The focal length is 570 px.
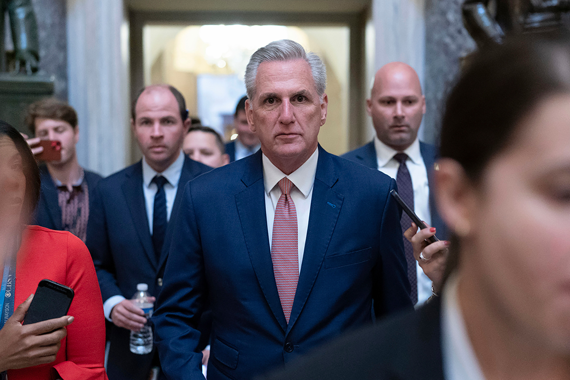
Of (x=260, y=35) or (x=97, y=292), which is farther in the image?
(x=260, y=35)

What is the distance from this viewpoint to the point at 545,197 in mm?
771

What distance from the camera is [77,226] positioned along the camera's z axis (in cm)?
387

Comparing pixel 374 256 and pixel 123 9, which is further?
pixel 123 9

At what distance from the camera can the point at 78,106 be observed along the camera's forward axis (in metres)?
6.16

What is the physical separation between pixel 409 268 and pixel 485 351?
2.13 meters

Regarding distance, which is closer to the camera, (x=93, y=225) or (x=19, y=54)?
(x=93, y=225)

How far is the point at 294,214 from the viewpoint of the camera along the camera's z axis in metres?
2.09

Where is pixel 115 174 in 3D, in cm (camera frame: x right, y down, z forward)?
(-97, -9, 325)

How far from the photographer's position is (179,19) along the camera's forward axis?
727 cm

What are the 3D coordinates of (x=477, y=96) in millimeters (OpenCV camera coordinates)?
(282, -136, 833)

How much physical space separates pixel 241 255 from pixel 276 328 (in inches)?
11.1

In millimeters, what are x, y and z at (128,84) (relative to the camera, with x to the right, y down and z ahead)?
(-1821, -1228, 6641)

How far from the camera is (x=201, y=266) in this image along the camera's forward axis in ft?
6.85

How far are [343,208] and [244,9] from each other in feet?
18.7

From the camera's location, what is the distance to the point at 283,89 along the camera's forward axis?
216 centimetres

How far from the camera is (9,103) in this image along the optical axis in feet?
16.6

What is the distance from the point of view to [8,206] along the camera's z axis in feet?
5.66

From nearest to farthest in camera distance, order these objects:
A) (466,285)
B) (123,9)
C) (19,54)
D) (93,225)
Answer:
(466,285)
(93,225)
(19,54)
(123,9)

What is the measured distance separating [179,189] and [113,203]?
38 centimetres

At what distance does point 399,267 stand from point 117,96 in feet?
15.8

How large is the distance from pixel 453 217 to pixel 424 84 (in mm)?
5485

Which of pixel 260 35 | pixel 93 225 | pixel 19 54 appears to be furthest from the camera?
pixel 260 35
